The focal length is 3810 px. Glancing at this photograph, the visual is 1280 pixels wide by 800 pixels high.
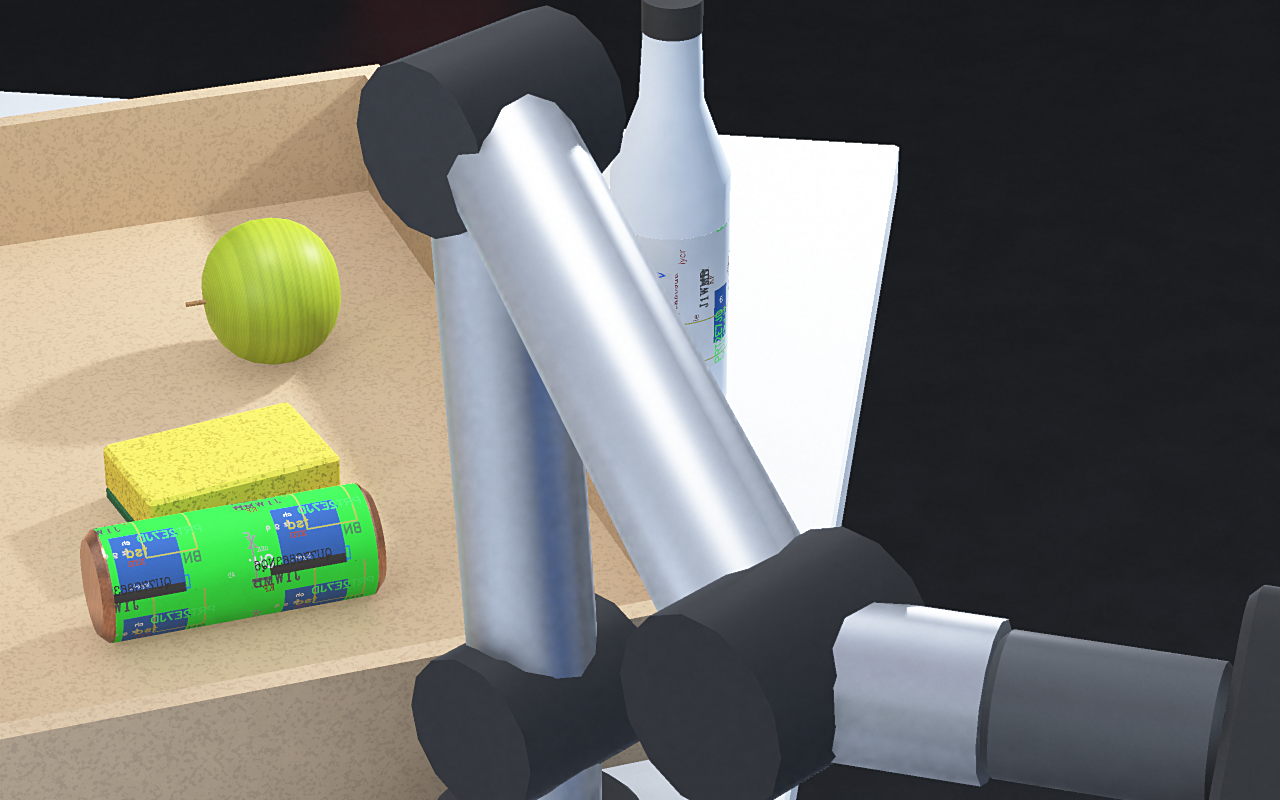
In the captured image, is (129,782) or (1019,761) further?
(129,782)

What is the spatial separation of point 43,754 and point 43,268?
1.868ft

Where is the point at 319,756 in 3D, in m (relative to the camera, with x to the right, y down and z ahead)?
(-0.136, 0.151, 1.614)

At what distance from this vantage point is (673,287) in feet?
6.17

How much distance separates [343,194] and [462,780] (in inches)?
27.10

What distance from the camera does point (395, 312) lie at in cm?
204.2

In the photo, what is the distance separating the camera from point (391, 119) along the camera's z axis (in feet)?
4.68

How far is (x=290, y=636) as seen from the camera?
1.76m

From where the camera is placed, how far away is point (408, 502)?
6.121 feet

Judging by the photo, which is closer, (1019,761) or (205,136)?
(1019,761)

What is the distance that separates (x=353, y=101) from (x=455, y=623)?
46.9 centimetres

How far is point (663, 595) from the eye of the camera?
4.055 feet

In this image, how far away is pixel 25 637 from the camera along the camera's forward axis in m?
1.76

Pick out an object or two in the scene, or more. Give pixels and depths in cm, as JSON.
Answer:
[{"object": "can", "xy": [232, 562], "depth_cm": 173.7}]

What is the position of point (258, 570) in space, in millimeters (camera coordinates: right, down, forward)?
(-174, 78, 1741)

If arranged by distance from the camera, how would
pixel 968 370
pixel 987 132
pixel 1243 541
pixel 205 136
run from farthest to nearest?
pixel 987 132 → pixel 968 370 → pixel 1243 541 → pixel 205 136

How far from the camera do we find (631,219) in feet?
6.14

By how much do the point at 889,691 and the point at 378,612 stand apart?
629 millimetres
